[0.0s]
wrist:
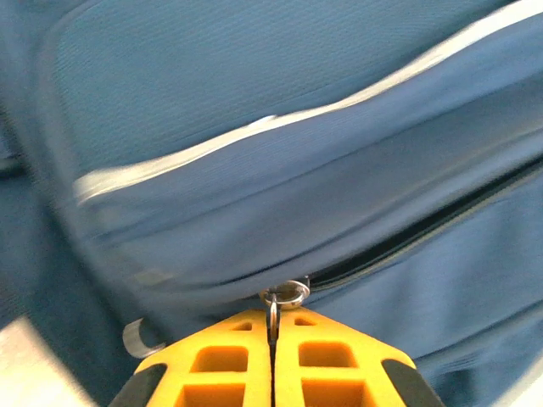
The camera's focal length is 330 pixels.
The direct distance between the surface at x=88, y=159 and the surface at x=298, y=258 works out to 0.069 meters.
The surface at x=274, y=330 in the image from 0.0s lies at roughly 0.077 meters from the camera.
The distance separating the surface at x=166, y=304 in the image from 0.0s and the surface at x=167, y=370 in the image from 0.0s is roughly 0.040 meters.
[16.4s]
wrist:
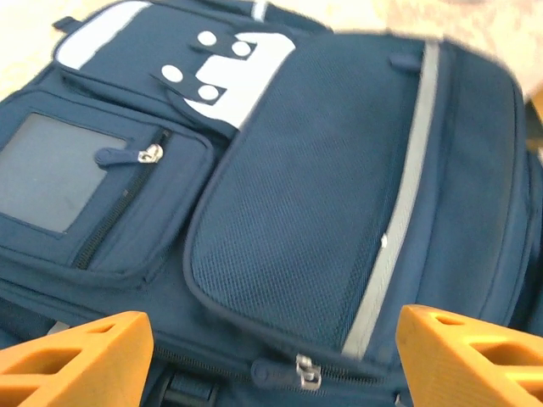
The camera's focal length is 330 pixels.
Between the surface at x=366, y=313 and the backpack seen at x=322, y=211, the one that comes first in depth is the surface at x=366, y=313.
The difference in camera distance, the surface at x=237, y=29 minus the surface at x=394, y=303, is 0.145 meters.
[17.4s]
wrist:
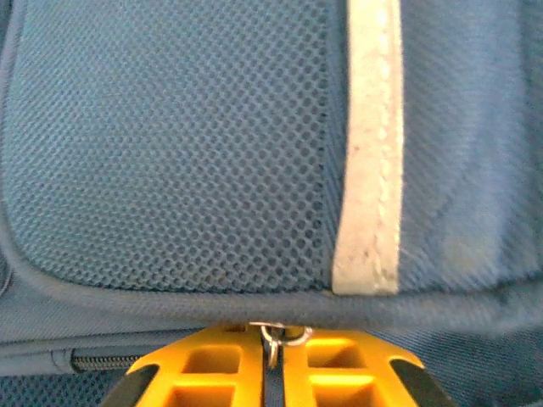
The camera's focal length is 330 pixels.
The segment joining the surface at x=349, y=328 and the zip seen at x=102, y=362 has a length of 0.079 meters.
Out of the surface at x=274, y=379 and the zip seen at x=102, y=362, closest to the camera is the surface at x=274, y=379.
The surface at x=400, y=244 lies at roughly 0.069 meters from the camera.
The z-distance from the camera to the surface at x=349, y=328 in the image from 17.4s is 0.069 meters.
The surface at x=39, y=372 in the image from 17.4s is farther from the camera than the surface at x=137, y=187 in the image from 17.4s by 0.023 meters.
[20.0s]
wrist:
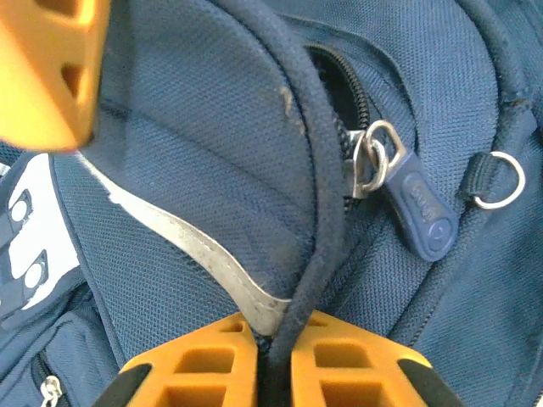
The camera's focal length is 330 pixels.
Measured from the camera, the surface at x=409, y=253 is 0.097 meters away.
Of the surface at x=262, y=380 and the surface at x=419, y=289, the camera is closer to the surface at x=262, y=380.
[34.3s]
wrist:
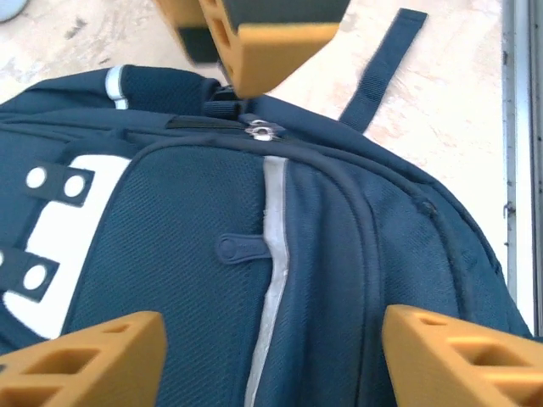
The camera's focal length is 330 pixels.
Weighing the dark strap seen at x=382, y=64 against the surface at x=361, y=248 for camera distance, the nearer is the surface at x=361, y=248.
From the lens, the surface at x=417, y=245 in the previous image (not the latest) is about 0.093 meters away.
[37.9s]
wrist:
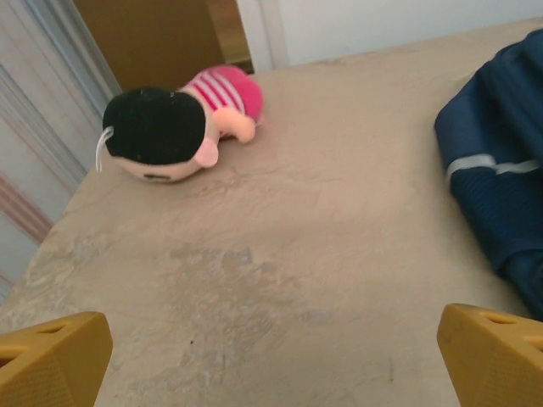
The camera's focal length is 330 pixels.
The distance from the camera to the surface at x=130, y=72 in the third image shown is 0.093 meters.
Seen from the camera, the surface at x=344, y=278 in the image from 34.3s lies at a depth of 0.117 meters.
